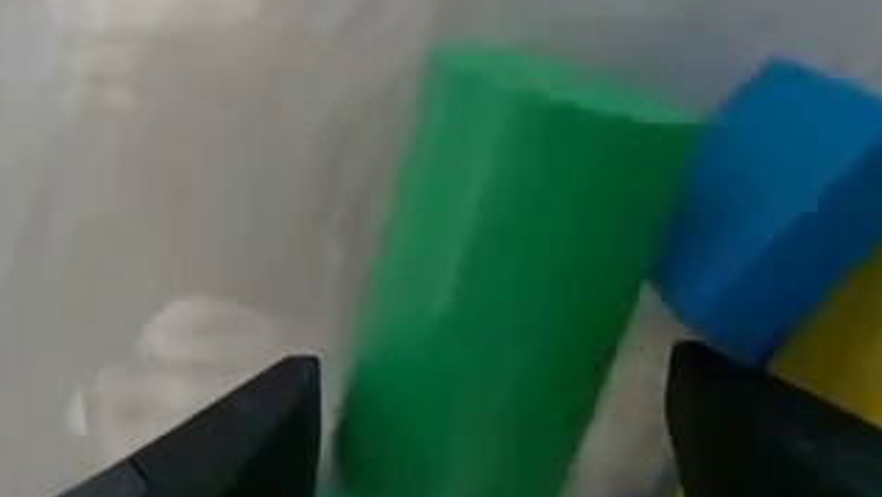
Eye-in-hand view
1. Would shoving the blue block located at (821,166) rightward bring it closer to the middle of the picture?
(1) no
(2) yes
1
2. Sorting detections by x ascending, would the blue block located at (821,166) come before or after an object sitting exactly at the image centre?
(1) before
(2) after
2
